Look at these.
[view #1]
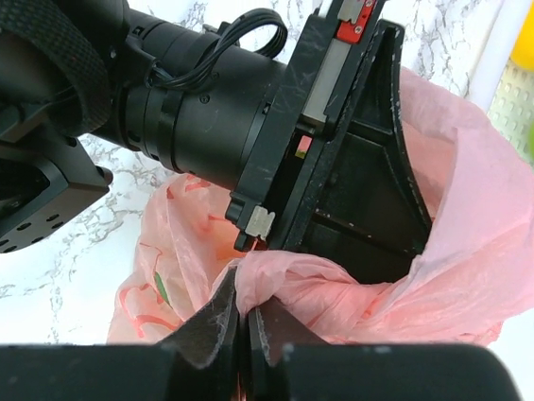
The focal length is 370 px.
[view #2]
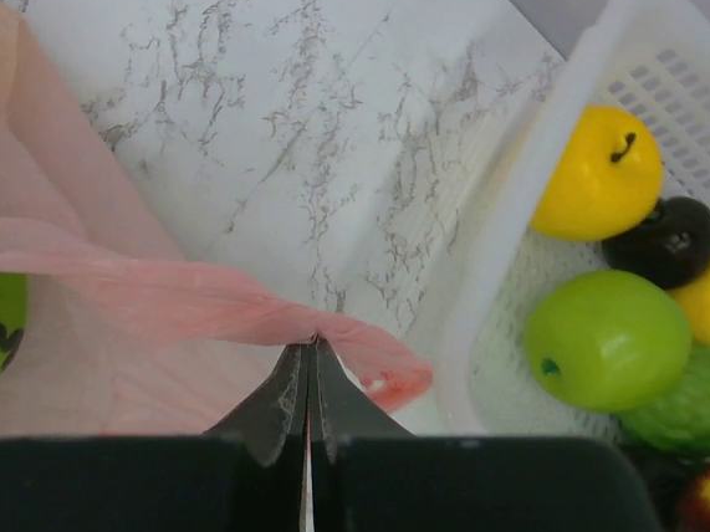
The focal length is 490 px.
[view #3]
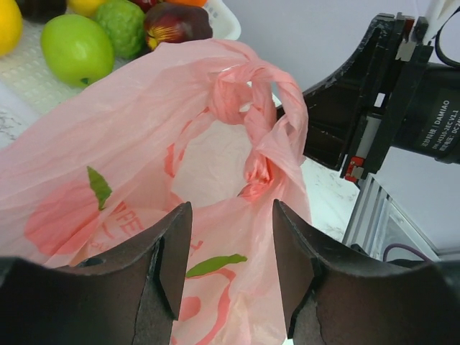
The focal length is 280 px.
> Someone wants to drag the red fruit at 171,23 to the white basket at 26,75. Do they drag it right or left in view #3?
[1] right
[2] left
2
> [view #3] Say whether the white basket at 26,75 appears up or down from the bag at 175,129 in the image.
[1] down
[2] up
2
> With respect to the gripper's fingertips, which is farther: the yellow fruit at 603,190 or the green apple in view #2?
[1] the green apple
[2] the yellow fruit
2
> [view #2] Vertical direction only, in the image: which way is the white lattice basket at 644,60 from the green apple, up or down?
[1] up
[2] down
1
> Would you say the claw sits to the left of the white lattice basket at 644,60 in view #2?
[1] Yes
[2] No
1
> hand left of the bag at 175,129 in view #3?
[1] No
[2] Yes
1
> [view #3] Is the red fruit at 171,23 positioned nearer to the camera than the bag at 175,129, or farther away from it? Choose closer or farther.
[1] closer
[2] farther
2
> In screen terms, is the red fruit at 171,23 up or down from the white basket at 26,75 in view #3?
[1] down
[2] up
2
